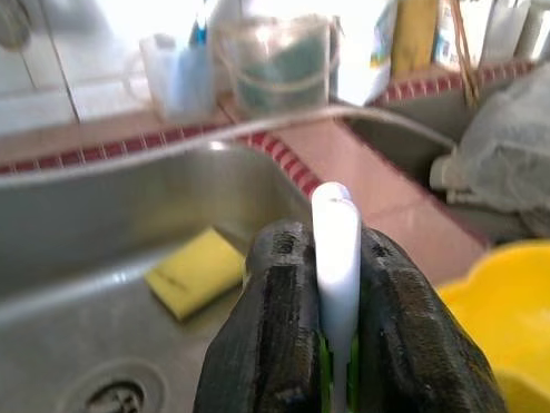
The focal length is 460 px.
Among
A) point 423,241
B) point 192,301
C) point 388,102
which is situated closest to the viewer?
point 423,241

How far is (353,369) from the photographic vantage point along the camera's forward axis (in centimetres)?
7.9

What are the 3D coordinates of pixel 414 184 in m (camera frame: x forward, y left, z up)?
(0.376, -0.119, 0.019)

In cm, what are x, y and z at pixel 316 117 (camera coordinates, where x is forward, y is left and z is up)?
(46.9, -4.4, 9.4)

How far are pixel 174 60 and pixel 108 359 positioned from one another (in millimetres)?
294

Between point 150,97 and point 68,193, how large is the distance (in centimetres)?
13.9

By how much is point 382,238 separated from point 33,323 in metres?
0.472

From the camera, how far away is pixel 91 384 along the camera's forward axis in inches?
16.44

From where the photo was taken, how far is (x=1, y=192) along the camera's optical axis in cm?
39.9

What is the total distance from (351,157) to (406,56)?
0.236 meters

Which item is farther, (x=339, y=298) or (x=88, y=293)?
(x=88, y=293)

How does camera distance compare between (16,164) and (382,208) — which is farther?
(16,164)

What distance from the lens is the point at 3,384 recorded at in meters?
0.418

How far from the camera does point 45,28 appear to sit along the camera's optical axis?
1.402 feet

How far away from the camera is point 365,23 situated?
45.2 centimetres

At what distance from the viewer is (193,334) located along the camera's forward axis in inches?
17.92

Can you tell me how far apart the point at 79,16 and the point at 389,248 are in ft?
1.471

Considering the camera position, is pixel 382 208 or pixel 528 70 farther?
pixel 528 70

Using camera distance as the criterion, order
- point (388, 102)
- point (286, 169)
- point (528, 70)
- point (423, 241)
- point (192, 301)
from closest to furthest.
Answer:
point (423, 241) → point (286, 169) → point (192, 301) → point (388, 102) → point (528, 70)

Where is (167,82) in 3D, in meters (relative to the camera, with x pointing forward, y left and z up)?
(0.441, 0.105, 0.121)

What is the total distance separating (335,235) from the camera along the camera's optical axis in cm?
7.2

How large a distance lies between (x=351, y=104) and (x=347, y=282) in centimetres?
45.6

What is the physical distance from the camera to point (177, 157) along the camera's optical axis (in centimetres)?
44.6
